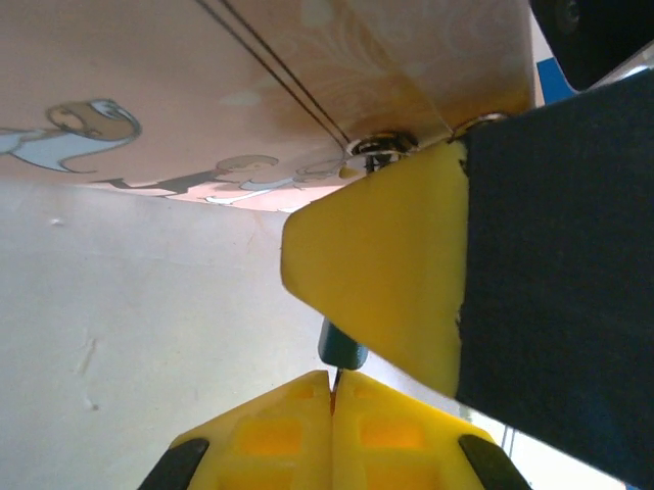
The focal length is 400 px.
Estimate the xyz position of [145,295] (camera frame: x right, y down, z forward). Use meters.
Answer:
(-0.042, 0.012, 0.093)

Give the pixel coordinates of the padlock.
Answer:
(384, 144)

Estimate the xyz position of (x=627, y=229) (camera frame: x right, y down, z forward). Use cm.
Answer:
(3.4, -0.2, 4.6)

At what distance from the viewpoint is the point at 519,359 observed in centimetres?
5.2

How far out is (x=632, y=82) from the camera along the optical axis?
4.4 centimetres

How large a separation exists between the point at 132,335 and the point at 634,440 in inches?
3.51

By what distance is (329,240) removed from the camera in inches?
2.74

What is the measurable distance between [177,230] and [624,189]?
9.4cm

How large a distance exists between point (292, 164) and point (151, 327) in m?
0.050

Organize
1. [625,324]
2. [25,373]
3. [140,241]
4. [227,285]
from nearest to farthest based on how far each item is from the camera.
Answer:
[625,324], [25,373], [140,241], [227,285]

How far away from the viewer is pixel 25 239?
73 millimetres

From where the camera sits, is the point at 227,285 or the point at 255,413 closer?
the point at 255,413

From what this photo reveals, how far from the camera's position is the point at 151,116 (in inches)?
2.10

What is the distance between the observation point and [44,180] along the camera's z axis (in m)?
0.075

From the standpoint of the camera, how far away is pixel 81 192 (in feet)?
0.274

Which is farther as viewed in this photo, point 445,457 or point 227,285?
point 227,285

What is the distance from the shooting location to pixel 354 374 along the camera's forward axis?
88mm
